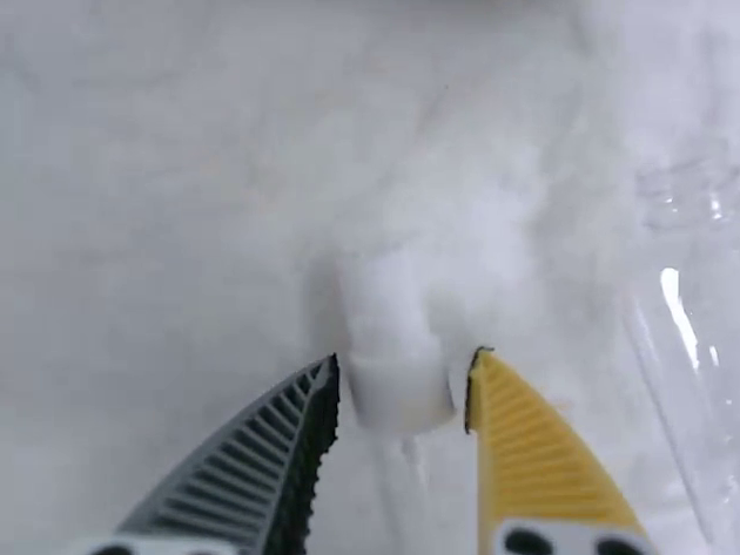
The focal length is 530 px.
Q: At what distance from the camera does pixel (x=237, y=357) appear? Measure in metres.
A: 0.141 m
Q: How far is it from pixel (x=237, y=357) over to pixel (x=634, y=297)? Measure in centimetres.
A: 11.9 cm
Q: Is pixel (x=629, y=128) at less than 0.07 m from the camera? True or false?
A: false
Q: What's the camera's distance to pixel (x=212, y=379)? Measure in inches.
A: 5.5 in
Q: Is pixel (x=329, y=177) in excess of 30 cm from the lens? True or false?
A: false
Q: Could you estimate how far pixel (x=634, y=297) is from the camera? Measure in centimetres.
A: 16.3 cm
